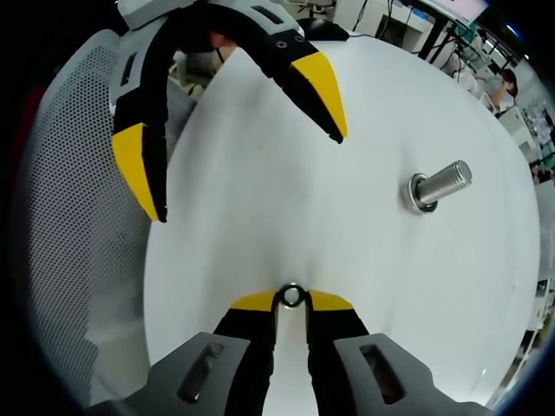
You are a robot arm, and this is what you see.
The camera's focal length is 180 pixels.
> Checking: how far is the spot at pixel (341, 230) from my camera right now (m)?
0.132 m
> What's the distance from my viewpoint to the spot at pixel (205, 119) (m)?
0.156 m
> I need the actual distance from the spot at pixel (245, 113) to the spot at pixel (371, 175), not the on-screen one. (Unit: m)
0.129 m
> Which is farther from the spot the photo was taken from, the spot at pixel (404, 266) or the spot at pixel (245, 113)?
the spot at pixel (245, 113)
> How far is the spot at pixel (263, 287) from me, looking through this camera (m)?
0.123 m
> What's the camera depth reading for the spot at pixel (159, 302) (m)?
0.118 m
> Estimate depth: the spot at pixel (371, 175). (Unit: m)
0.142 m
